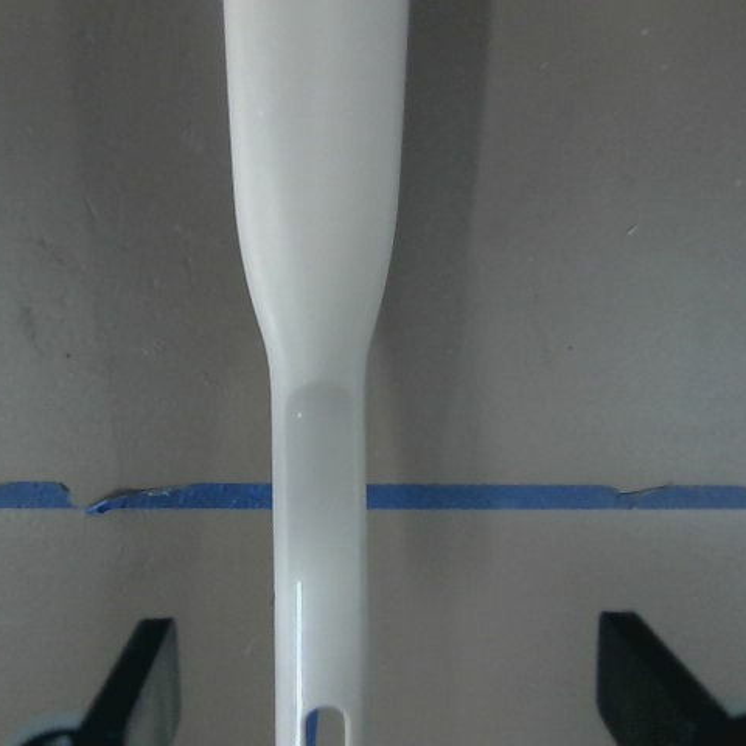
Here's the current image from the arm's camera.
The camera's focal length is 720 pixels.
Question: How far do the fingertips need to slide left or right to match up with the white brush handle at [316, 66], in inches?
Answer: 0.6 inches left

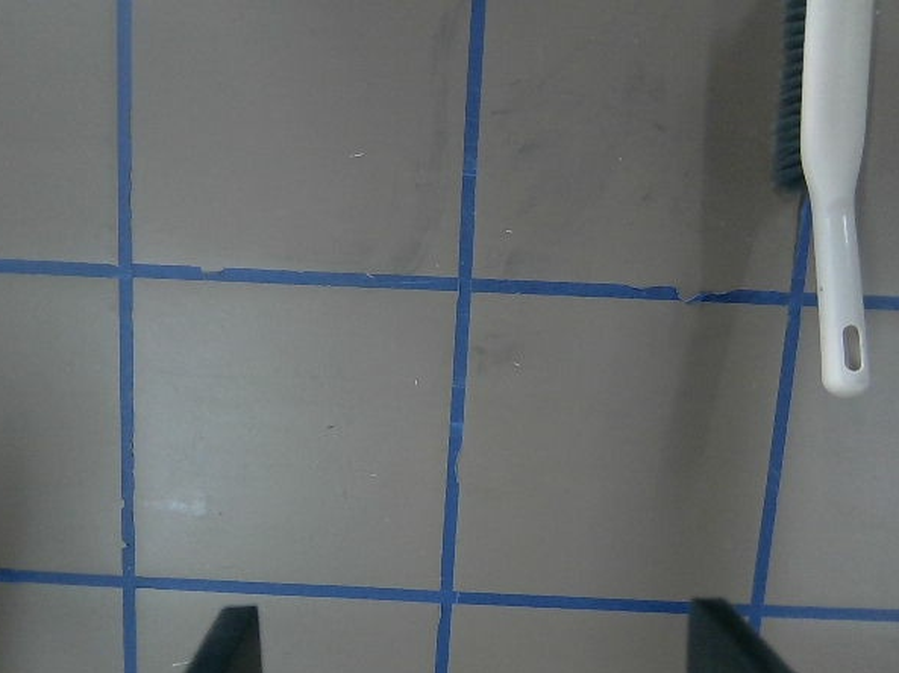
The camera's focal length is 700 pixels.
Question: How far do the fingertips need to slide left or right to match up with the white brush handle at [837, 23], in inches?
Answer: 9.4 inches right

